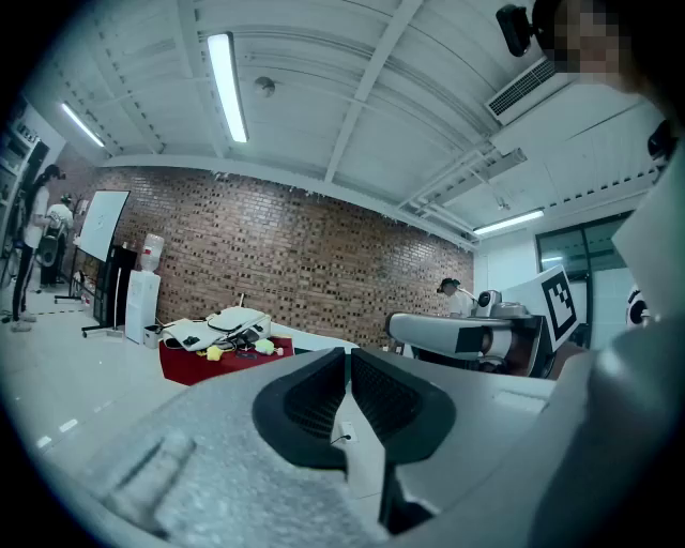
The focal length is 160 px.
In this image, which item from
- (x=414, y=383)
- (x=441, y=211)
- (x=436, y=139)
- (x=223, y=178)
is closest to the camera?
(x=414, y=383)

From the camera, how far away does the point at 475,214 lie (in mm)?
2393

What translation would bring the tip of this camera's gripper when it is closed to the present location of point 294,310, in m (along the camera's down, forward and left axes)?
(0.442, 1.787, 0.618)

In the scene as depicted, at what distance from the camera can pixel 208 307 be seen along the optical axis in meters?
1.583

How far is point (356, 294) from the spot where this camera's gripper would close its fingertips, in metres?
2.070

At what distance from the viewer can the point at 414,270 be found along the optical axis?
2493 millimetres

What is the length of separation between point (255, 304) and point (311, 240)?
3.496 feet

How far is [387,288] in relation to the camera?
2309 mm

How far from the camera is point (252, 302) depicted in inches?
69.19

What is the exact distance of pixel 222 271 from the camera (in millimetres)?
1682

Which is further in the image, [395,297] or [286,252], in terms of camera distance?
[395,297]

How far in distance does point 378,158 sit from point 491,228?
2.137m

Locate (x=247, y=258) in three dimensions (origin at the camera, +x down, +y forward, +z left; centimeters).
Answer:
(-14.6, 179.2, 117.9)

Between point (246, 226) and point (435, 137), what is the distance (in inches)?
96.29

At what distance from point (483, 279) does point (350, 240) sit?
9.534 feet

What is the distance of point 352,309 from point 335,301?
26.3 centimetres

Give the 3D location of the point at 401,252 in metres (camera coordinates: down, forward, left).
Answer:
(-0.290, 2.453, -0.897)

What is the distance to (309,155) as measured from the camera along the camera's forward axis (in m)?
1.955

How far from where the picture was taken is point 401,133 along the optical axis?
1.406m

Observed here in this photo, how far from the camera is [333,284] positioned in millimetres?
2077

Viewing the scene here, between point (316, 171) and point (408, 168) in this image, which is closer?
point (408, 168)

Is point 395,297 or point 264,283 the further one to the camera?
point 395,297

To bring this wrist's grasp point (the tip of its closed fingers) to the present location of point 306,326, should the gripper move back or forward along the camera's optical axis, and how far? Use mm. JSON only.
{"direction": "forward", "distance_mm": 1805}

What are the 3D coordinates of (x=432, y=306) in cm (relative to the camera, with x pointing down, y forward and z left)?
(62.1, 253.5, -150.6)

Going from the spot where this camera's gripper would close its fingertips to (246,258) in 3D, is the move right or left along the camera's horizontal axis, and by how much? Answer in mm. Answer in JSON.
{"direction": "left", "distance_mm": 1200}

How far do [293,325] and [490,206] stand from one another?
138.90 inches

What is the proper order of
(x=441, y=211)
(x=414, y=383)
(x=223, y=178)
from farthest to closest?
1. (x=441, y=211)
2. (x=223, y=178)
3. (x=414, y=383)
